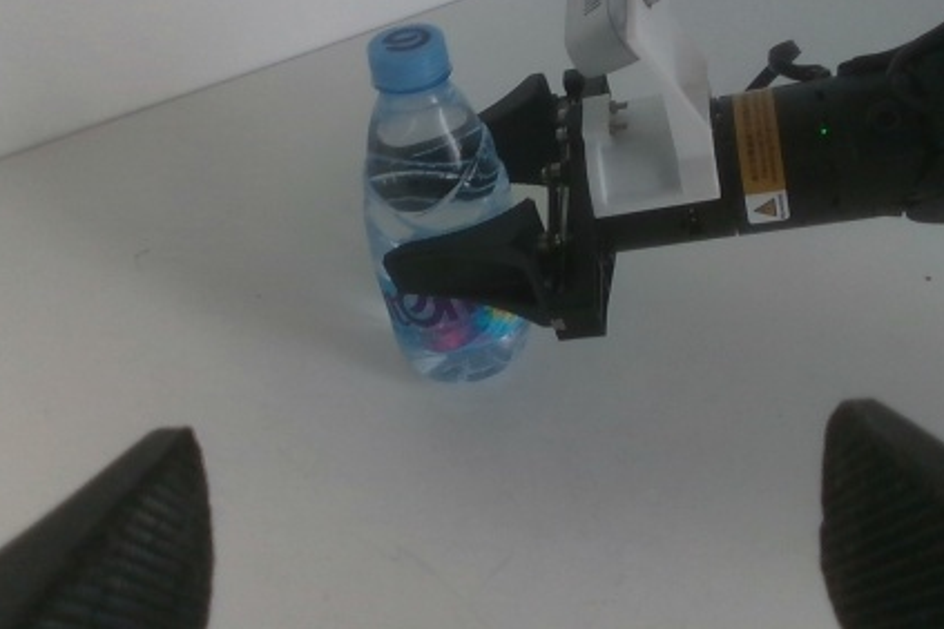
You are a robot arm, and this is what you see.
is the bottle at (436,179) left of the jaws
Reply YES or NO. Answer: YES.
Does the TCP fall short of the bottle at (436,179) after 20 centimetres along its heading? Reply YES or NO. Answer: YES.
